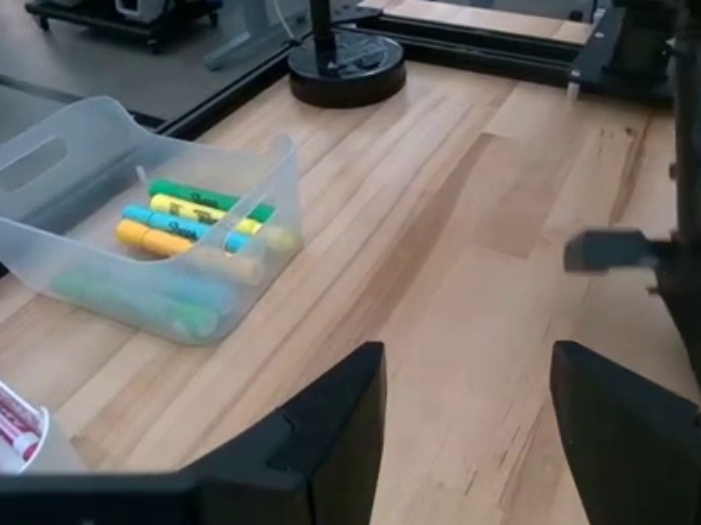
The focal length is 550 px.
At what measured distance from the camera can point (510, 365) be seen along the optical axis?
319 millimetres

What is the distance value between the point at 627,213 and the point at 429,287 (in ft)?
0.574

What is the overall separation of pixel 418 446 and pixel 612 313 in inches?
6.17

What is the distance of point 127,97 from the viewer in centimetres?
273.4

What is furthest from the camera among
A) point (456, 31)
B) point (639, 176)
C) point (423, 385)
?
point (456, 31)

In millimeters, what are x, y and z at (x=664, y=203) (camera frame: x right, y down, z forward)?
(252, -48, 409)

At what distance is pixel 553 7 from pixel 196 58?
1.854 meters

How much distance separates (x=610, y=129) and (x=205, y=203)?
372mm

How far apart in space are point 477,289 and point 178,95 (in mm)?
2617

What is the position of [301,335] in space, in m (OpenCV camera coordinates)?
(-0.030, 0.047, 0.358)

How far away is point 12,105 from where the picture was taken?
2777 mm

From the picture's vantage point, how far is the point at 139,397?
1.108 feet

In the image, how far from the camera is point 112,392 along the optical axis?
1.124 feet

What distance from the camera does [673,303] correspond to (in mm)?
279

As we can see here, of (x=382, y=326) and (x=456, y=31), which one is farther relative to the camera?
(x=456, y=31)

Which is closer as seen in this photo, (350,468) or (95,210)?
(350,468)

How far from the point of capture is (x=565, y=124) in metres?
0.511

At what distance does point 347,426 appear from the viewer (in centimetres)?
7.2

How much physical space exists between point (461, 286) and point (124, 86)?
2836 millimetres

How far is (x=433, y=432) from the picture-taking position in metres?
0.294

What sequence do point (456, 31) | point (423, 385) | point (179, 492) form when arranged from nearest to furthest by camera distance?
point (179, 492), point (423, 385), point (456, 31)

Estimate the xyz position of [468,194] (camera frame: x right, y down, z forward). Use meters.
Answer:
(0.099, -0.056, 0.445)

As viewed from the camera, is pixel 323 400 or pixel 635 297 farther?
pixel 635 297
